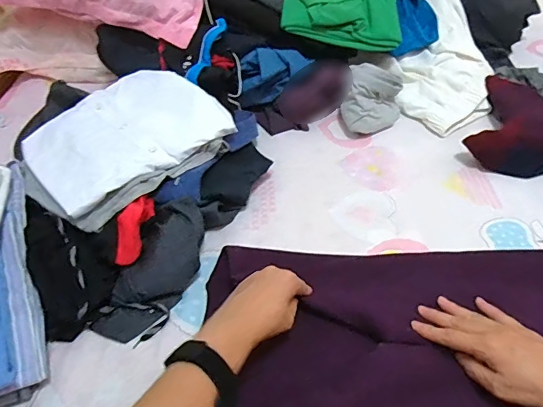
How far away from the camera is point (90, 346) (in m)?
0.539

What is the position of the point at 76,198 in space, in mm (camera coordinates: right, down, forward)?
(-256, -8, 578)

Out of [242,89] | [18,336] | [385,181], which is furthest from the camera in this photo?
[242,89]

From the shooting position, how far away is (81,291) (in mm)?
538

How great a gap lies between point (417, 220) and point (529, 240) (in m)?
0.147

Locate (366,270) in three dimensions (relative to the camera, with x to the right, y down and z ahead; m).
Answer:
(0.122, 0.086, 0.564)

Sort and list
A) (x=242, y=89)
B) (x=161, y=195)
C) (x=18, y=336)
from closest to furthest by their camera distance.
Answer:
(x=18, y=336), (x=161, y=195), (x=242, y=89)

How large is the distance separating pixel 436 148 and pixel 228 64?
0.399 metres

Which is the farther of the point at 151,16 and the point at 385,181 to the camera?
the point at 151,16

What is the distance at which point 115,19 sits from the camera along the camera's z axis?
2.728ft

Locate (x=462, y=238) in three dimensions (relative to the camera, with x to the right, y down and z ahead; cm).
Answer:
(26.4, 4.8, 60.3)

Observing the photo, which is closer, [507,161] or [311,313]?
[311,313]

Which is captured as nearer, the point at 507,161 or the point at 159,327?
the point at 159,327

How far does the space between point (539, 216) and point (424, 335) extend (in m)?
0.282

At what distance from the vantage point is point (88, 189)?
585 mm

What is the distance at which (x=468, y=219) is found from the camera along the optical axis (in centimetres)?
62.7

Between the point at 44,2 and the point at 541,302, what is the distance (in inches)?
39.34

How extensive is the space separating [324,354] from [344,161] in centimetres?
34.3

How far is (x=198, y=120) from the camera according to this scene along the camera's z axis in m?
0.660

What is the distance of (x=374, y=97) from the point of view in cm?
75.4

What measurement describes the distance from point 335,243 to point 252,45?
0.434 m

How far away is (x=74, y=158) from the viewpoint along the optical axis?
630 millimetres

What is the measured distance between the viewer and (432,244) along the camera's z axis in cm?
59.9
